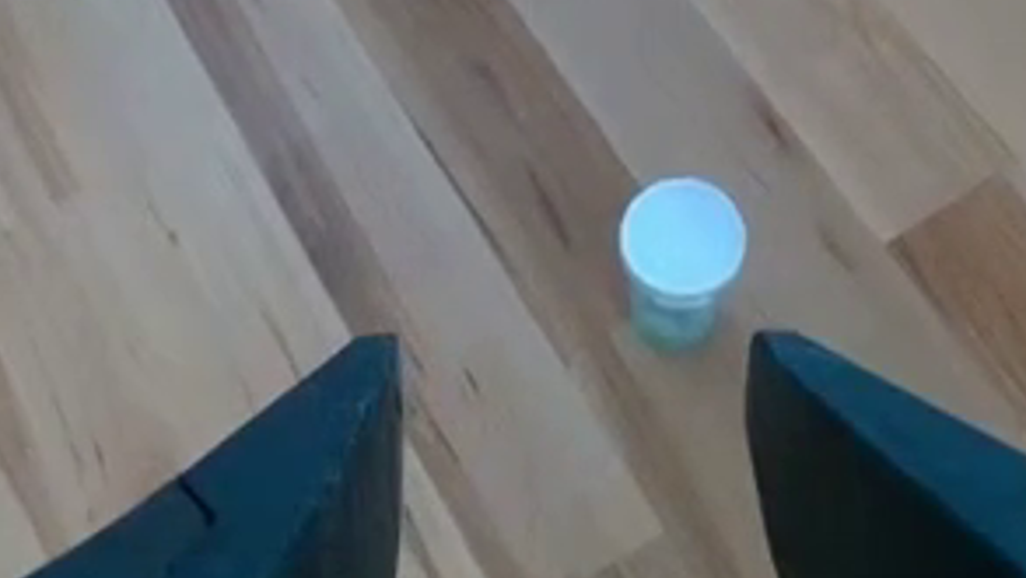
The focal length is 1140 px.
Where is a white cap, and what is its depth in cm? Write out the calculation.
Pixel: (684, 236)
Edges: (621, 239), (744, 239)
Apparent span = 744 - 621 = 123 px
Actual span ≈ 2.6 cm
Depth = focal length · actual span / apparent span = 1140 · 2.6 / 123 = 24.1 cm
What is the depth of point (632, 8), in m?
0.33
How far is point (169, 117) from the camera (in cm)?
33.8
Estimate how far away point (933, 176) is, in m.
0.30
